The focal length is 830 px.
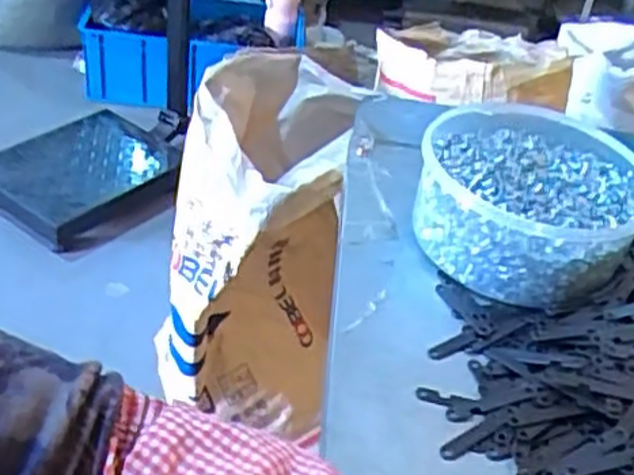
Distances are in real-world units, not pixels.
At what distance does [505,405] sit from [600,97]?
6.700ft

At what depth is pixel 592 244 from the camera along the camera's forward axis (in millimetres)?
503

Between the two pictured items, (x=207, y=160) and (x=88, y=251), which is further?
(x=88, y=251)

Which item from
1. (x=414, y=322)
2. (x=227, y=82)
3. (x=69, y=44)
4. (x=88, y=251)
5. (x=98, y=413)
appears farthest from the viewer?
(x=69, y=44)

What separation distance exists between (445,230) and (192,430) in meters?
0.256

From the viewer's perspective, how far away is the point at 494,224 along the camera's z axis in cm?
49.8

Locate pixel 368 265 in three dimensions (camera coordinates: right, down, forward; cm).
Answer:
(3.4, 1.8, 54.0)

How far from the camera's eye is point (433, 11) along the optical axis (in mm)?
2737

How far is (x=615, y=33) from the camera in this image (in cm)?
226.8

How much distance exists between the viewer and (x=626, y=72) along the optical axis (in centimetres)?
221.7

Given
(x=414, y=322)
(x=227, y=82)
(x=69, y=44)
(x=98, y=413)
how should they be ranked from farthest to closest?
(x=69, y=44), (x=227, y=82), (x=414, y=322), (x=98, y=413)

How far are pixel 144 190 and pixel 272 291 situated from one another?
1.837 feet

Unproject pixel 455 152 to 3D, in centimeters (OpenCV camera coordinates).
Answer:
(9.4, -5.8, 56.1)

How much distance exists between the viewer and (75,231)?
73.10 inches

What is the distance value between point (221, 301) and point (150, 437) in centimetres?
95.1

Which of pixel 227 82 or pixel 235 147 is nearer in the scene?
pixel 235 147

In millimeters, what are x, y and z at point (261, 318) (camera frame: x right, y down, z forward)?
(-92, 134, 1368)

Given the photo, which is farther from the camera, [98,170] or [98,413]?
[98,170]

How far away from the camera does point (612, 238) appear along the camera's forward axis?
504 mm

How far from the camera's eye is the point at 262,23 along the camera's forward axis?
7.747 ft

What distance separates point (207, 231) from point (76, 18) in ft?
3.922

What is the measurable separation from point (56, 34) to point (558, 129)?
6.073 ft

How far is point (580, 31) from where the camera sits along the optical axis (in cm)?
241.0
